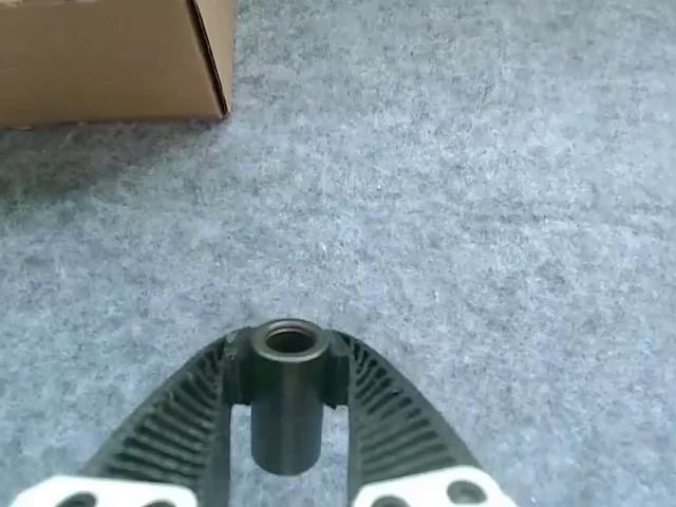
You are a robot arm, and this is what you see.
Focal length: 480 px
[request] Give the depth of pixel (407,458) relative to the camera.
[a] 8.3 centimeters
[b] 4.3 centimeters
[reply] [a]
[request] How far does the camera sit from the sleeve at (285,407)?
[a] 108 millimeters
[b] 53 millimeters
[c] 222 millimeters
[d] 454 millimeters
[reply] [a]
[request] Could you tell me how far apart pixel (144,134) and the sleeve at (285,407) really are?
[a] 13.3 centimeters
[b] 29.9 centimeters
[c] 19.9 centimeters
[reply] [a]
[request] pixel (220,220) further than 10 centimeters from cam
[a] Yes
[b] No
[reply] [a]
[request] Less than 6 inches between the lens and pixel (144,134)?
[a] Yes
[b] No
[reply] [b]
